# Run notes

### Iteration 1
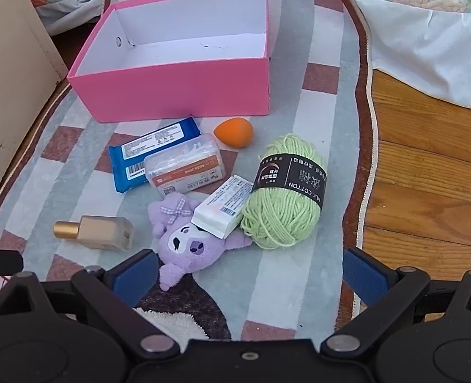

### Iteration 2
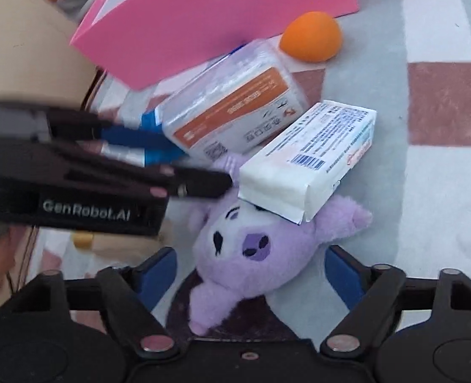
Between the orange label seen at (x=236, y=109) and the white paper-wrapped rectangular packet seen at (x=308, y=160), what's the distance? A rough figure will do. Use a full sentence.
The orange label seen at (x=236, y=109) and the white paper-wrapped rectangular packet seen at (x=308, y=160) are 3 inches apart.
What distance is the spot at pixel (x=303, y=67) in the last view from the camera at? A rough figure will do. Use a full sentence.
The z-distance from the camera to the spot at pixel (x=303, y=67) in the last view is 9 inches.
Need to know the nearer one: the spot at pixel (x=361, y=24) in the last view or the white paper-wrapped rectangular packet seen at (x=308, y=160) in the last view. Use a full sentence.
Measured from the camera, the closer of the spot at pixel (x=361, y=24) in the last view and the white paper-wrapped rectangular packet seen at (x=308, y=160) in the last view is the white paper-wrapped rectangular packet seen at (x=308, y=160) in the last view.
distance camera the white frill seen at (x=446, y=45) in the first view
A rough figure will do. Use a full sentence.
The white frill seen at (x=446, y=45) in the first view has a depth from the camera of 14 inches.
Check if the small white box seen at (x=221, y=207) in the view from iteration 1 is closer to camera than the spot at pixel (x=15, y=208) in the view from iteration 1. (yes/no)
Yes
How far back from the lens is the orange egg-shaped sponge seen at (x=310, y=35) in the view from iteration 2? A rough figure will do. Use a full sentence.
The orange egg-shaped sponge seen at (x=310, y=35) in the view from iteration 2 appears at a camera distance of 8 inches.
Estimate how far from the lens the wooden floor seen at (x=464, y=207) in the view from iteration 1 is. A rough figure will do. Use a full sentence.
The wooden floor seen at (x=464, y=207) in the view from iteration 1 has a depth from the camera of 14 inches.
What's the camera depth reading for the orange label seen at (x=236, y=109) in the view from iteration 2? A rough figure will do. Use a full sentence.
Seen from the camera, the orange label seen at (x=236, y=109) in the view from iteration 2 lies at a depth of 8 inches.
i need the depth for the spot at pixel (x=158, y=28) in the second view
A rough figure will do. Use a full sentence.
The distance between the camera and the spot at pixel (x=158, y=28) in the second view comes out to 10 inches.
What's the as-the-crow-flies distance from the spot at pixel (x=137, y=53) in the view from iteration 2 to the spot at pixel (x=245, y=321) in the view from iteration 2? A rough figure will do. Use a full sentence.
From the spot at pixel (x=137, y=53) in the view from iteration 2 to the spot at pixel (x=245, y=321) in the view from iteration 2 it is 11 inches.
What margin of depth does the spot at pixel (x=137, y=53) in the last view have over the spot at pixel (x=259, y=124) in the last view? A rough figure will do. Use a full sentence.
Compared with the spot at pixel (x=259, y=124) in the last view, the spot at pixel (x=137, y=53) in the last view is farther from the lens by 4 inches.
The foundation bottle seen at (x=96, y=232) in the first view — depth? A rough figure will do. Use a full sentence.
The camera depth at the foundation bottle seen at (x=96, y=232) in the first view is 14 inches.
